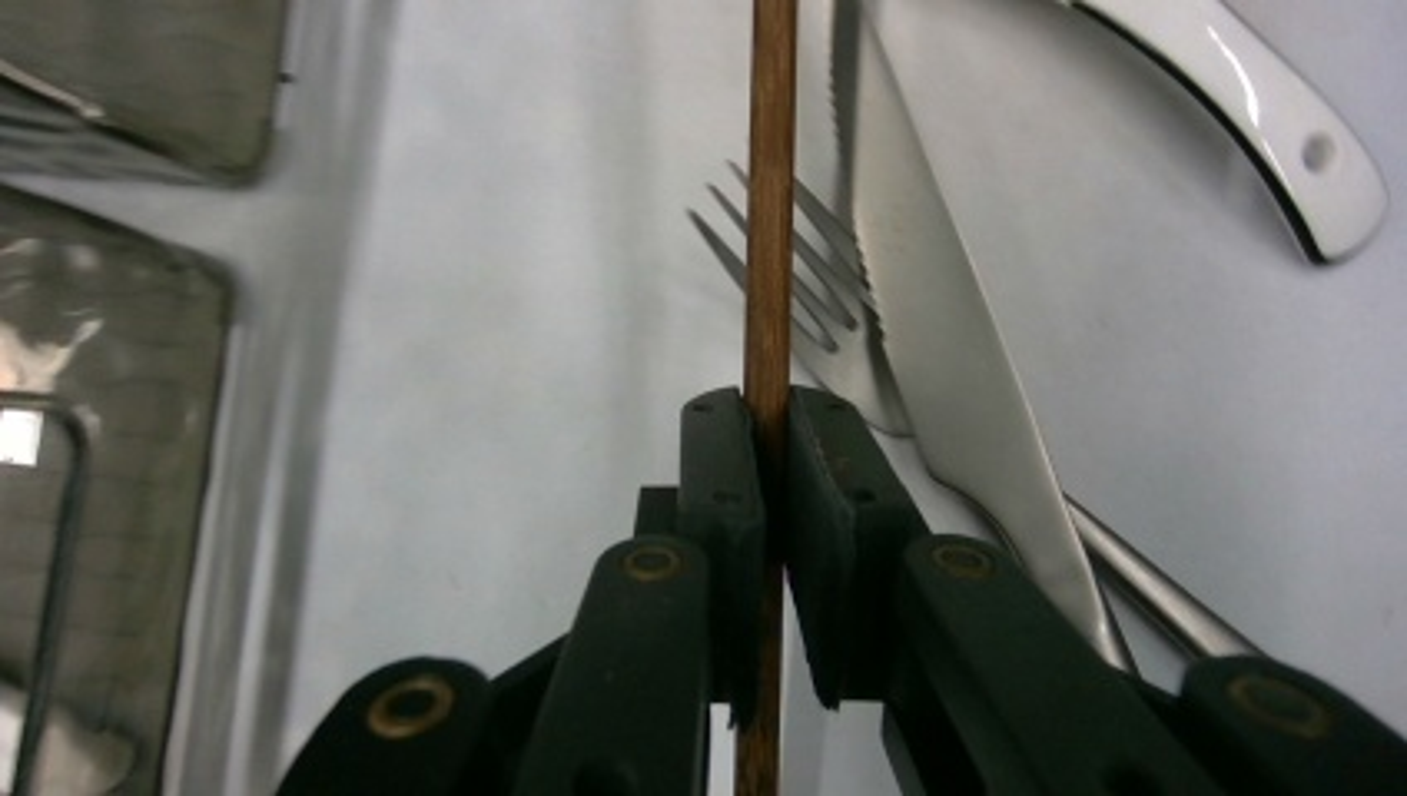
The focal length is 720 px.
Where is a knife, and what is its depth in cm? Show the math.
Position in the image: (954, 373)
Edges: (895, 367), (994, 328)
Span in pixels = √((994 - 895)² + (367 - 328)²) = 106 px
Actual span ≈ 2.0 cm
Distance from the camera = focal length · actual span / span in pixels = 720 · 2.0 / 106 = 13.6 cm
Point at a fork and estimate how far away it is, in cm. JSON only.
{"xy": [837, 323], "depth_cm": 13.8}
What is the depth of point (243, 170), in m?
0.148
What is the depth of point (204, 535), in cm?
14.8
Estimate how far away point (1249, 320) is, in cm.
13.3
